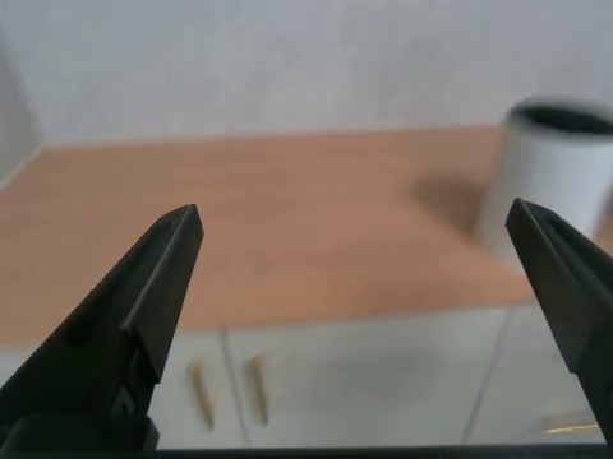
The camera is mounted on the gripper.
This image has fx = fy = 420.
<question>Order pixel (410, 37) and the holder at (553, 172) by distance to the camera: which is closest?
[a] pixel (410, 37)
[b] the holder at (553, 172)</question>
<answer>b</answer>
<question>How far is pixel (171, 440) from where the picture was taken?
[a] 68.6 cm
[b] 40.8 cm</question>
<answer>a</answer>
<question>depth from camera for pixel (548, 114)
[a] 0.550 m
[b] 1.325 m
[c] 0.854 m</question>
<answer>a</answer>
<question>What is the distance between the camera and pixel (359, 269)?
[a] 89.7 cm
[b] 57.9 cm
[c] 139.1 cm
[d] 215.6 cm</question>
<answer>b</answer>
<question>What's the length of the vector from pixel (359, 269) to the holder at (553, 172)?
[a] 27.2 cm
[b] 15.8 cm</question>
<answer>a</answer>
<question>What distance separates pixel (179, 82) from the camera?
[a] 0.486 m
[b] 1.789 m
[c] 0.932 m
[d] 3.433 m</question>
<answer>c</answer>
